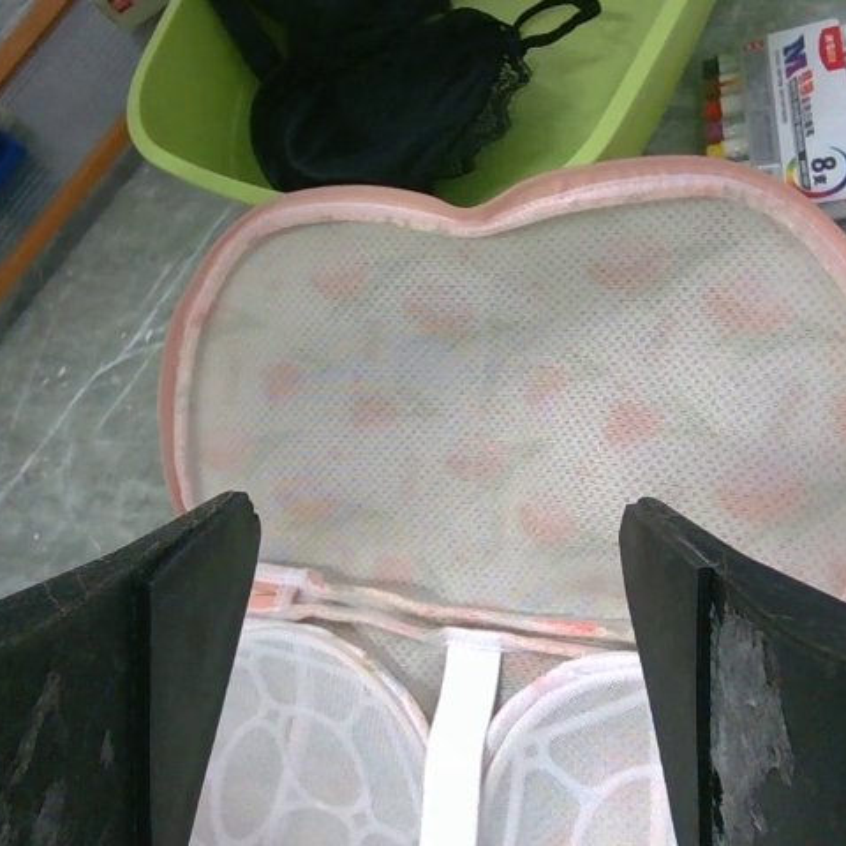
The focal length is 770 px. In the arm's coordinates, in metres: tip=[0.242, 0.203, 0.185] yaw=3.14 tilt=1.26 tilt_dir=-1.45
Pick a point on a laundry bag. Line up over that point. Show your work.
Laundry bag: at (460, 374)
Going straight down, the gripper lands at: (617, 618)
Error right in the image ≈ -0.050 m
Error up in the image ≈ 0.098 m
Image right, in the arm's axes = (cos(yaw), sin(yaw)) = (cos(3.14), sin(3.14)) = (-1.000, 0.002)
Image up, in the arm's axes = (-sin(yaw), cos(yaw)) = (-0.002, -1.000)
Move = error right × image right + error up × image up = -0.050 × (-1.000, 0.002) + 0.098 × (-0.002, -1.000) = (0.050, -0.098) m
Target = tip + move = (0.242, 0.203) + (0.050, -0.098) = (0.292, 0.105) m
Distance to move = √(0.050² + (-0.098)²) = 0.110 m
Already lined up (within 0.02 m)? 0.110 ≥ 0.02, so no
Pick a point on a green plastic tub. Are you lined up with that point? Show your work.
Green plastic tub: at (647, 51)
Going straight down, the gripper lands at: (617, 618)
Error right in the image ≈ 0.044 m
Error up in the image ≈ 0.195 m
Image right, in the arm's axes = (cos(yaw), sin(yaw)) = (cos(3.14), sin(3.14)) = (-1.000, 0.002)
Image up, in the arm's axes = (-sin(yaw), cos(yaw)) = (-0.002, -1.000)
Move = error right × image right + error up × image up = 0.044 × (-1.000, 0.002) + 0.195 × (-0.002, -1.000) = (-0.044, -0.195) m
Target = tip + move = (0.242, 0.203) + (-0.044, -0.195) = (0.198, 0.008) m
Distance to move = √((-0.044)² + (-0.195)²) = 0.200 m
Lined up (within 0.02 m)? 0.200 ≥ 0.02, so no
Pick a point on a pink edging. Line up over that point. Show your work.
Pink edging: at (658, 177)
Going straight down, the gripper lands at: (617, 618)
Error right in the image ≈ 0.042 m
Error up in the image ≈ 0.138 m
Image right, in the arm's axes = (cos(yaw), sin(yaw)) = (cos(3.14), sin(3.14)) = (-1.000, 0.002)
Image up, in the arm's axes = (-sin(yaw), cos(yaw)) = (-0.002, -1.000)
Move = error right × image right + error up × image up = 0.042 × (-1.000, 0.002) + 0.138 × (-0.002, -1.000) = (-0.042, -0.138) m
Target = tip + move = (0.242, 0.203) + (-0.042, -0.138) = (0.200, 0.065) m
Distance to move = √((-0.042)² + (-0.138)²) = 0.144 m
Already lined up (within 0.02 m)? 0.144 ≥ 0.02, so no
